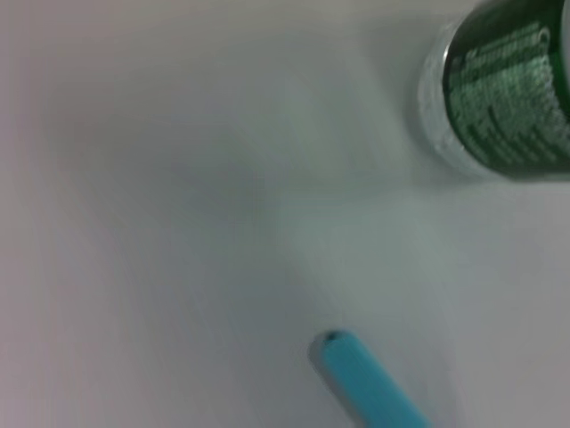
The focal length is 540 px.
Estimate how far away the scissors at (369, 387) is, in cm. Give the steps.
Actual span ≈ 1.6 cm
Endpoints: (350, 404), (386, 373)
Span in pixels = √((386 − 350)² + (404 − 373)²) = 48 px
Distance from the camera = focal length × actual span ÷ span in pixels = 540 × 1.6 ÷ 48 = 18.0 cm
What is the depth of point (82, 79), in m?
0.175
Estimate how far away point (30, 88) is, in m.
0.173
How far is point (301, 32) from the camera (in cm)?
18.3
